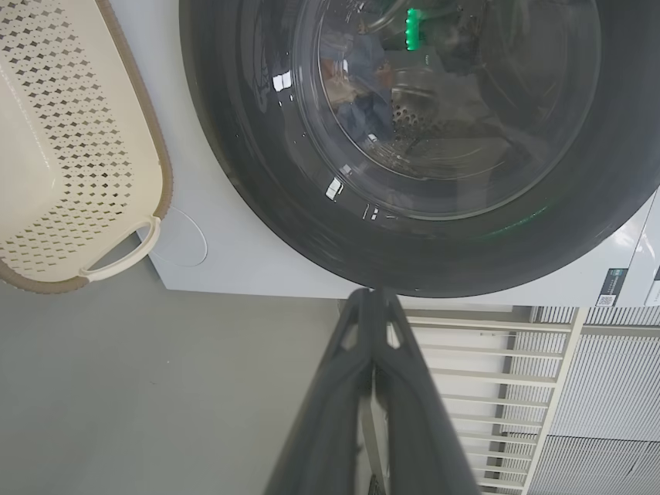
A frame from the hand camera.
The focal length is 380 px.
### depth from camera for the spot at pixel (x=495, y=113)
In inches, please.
It's about 14.5 in away.

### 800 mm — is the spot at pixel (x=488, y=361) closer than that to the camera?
No.

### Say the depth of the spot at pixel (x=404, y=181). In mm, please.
About 437 mm from the camera.

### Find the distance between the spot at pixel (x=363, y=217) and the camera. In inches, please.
About 16.8 in.

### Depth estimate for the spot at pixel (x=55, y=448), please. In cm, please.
48.7 cm from the camera.

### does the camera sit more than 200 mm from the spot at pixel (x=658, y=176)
Yes.

